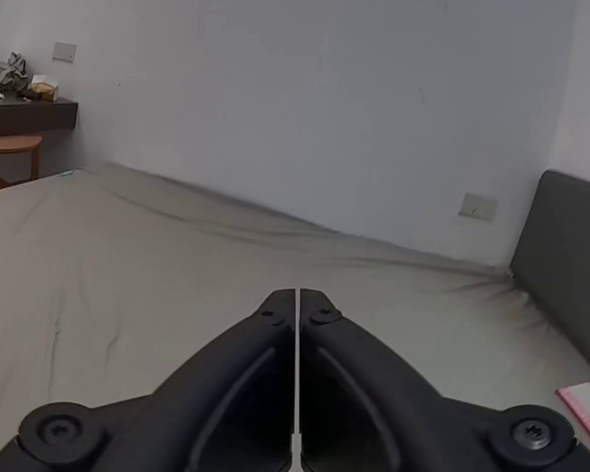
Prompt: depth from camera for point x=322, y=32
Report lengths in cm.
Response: 118.5 centimeters

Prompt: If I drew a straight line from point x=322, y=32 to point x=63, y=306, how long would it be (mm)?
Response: 1287 millimeters

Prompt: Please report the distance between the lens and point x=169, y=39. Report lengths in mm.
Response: 1270 millimeters

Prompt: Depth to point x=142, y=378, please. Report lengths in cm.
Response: 55.0 centimeters

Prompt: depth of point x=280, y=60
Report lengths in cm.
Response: 125.0 centimeters

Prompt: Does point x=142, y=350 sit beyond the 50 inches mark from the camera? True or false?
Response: False

